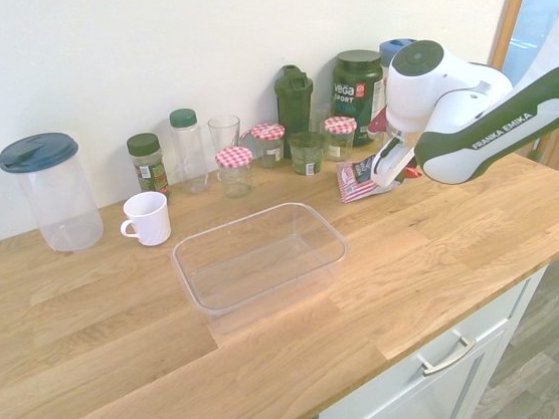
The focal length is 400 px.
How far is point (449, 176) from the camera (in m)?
0.549
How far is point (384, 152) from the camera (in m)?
0.688
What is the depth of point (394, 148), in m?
0.703
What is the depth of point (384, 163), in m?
0.699
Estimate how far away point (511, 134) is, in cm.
45.6
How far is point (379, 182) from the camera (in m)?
0.738
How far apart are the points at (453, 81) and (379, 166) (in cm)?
19.1
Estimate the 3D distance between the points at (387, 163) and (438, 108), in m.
0.145
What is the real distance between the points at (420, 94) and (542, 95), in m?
0.184
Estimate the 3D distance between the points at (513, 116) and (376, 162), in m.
0.267
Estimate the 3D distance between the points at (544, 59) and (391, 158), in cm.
31.0
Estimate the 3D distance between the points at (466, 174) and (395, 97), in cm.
15.4
